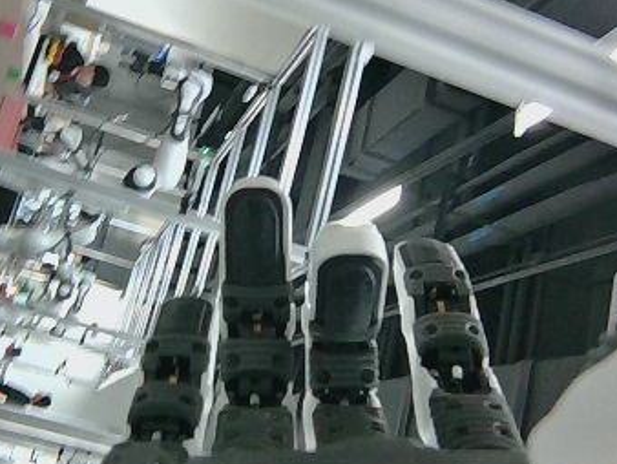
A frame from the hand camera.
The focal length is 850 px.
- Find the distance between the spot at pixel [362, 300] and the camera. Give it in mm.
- The spot at pixel [362, 300] sits about 228 millimeters away.
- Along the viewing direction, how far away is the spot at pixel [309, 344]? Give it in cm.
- Estimated at 22.3 centimeters.
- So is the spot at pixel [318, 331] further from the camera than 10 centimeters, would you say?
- Yes
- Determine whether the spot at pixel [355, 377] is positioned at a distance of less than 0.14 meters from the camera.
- No
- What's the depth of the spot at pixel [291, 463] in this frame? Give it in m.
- Its depth is about 0.115 meters.
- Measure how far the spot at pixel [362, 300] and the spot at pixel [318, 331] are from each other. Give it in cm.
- 1.4 centimeters or so.
